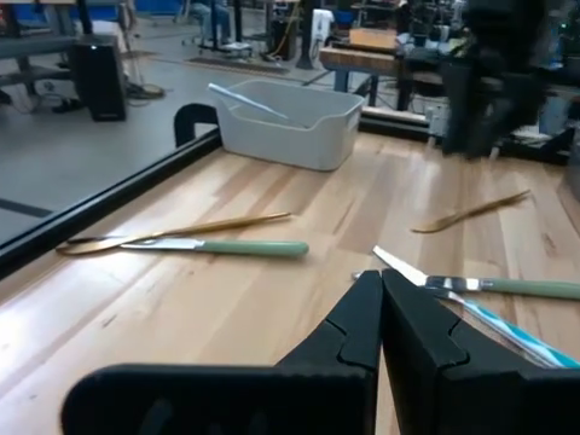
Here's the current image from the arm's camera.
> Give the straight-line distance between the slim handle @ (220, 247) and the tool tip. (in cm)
28.7 centimetres
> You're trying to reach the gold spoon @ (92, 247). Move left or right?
left
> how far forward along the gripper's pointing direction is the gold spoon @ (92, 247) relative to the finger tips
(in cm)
22.9 centimetres
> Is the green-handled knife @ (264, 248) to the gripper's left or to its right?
left
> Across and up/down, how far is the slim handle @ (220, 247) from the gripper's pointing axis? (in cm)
left by 13.0 centimetres, then down by 9.2 centimetres
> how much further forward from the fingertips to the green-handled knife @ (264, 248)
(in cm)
23.8 centimetres
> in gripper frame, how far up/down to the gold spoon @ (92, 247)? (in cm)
down by 8.8 centimetres
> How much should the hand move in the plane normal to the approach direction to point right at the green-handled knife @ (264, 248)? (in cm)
left by 8.9 centimetres, then down by 9.3 centimetres
